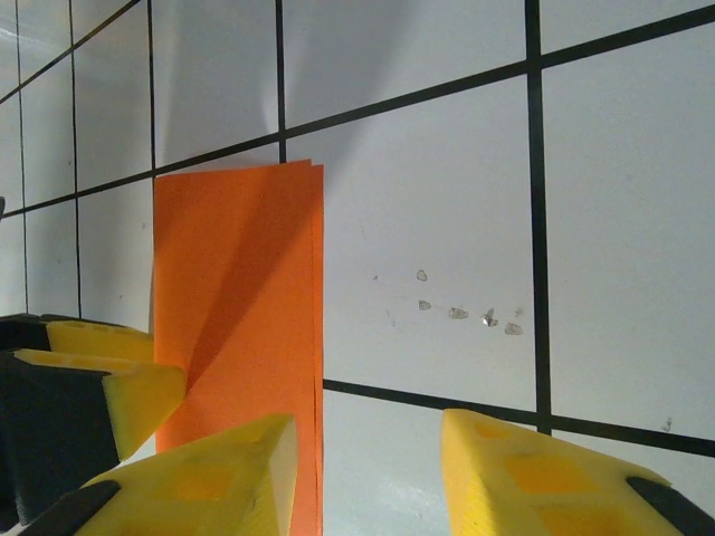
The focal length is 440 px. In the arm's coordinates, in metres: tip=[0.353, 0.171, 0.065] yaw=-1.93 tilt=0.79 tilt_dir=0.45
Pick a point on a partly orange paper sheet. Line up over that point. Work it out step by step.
Partly orange paper sheet: pixel (237, 233)
Where the gripper would land: (468, 388)
Gap right in the image: about -0.099 m
Gap up in the image: about 0.057 m
Image right, in the arm's axes = (cos(yaw), sin(yaw)) = (cos(-1.93), sin(-1.93)) = (-0.352, -0.936)
Image up, in the arm's axes = (-sin(yaw), cos(yaw)) = (0.936, -0.352)
Move = gap right * image right + gap up * image up = -0.099 * (-0.352, -0.936) + 0.057 * (0.936, -0.352) = (0.088, 0.073) m
New position = tip + move = (0.353, 0.171) + (0.088, 0.073) = (0.441, 0.244) m
Distance to move = sqrt(0.088^2 + 0.073^2) = 0.114 m
Lined up already (within 0.02 m)? 0.114 >= 0.02, so no
